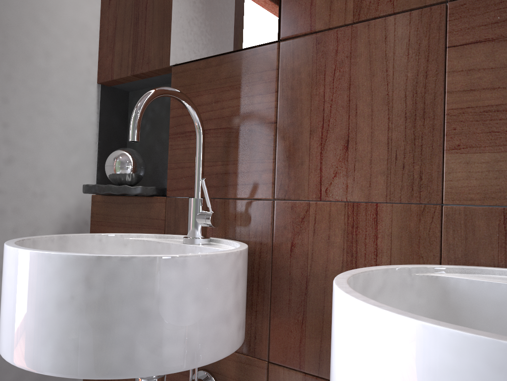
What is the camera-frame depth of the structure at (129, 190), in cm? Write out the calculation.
Edges: (82, 189), (166, 191)
Physical size across the view ≈ 22.1 cm
Apparent size = √((166 - 82)² + (191 - 189)²) = 84 px
Focal length ≈ 440 px
Distance from the camera = focal length × physical size / apparent size = 440 × 22.1 / 84 = 115.8 cm
